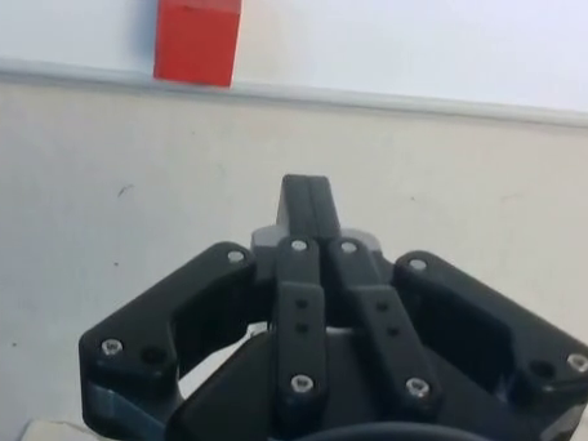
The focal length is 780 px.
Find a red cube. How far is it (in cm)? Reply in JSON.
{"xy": [197, 31], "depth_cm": 46.5}
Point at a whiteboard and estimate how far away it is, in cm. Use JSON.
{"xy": [530, 58], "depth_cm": 52.9}
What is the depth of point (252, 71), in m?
0.539
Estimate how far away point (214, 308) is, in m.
0.180
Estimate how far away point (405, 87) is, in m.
0.544
